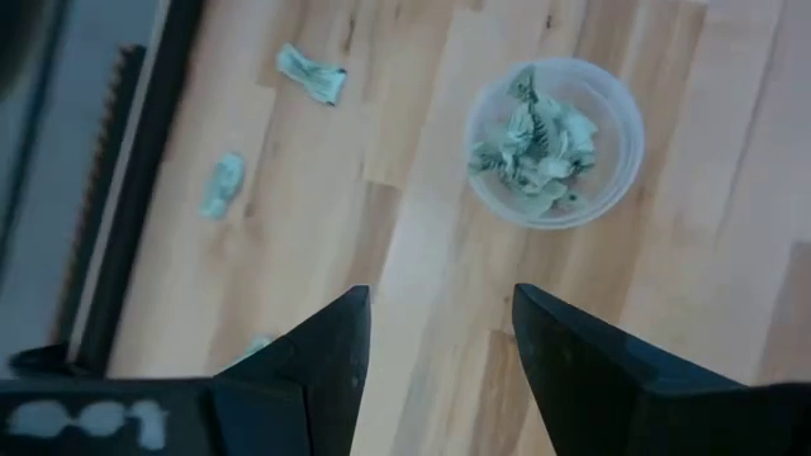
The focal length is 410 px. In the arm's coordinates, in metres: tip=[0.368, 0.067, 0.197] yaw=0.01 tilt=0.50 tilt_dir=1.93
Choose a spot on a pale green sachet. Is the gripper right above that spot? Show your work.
Pale green sachet: pixel (322, 77)
Where the gripper would land: (473, 290)
Offset right in the picture ~ -0.118 m
Offset up in the picture ~ 0.171 m
Picture right, in the arm's axes = (cos(yaw), sin(yaw)) = (cos(0.01), sin(0.01)) = (1.000, 0.010)
Picture up, in the arm's axes = (-sin(yaw), cos(yaw)) = (-0.010, 1.000)
Move = offset right * picture right + offset up * picture up = -0.118 * (1.000, 0.010) + 0.171 * (-0.010, 1.000) = (-0.120, 0.170) m
Goal = tip + move = (0.368, 0.067) + (-0.120, 0.170) = (0.248, 0.237) m
Distance to move = sqrt((-0.120)**2 + 0.170**2) = 0.208 m
Lined up (within 0.02 m)? 0.208 >= 0.02, so no
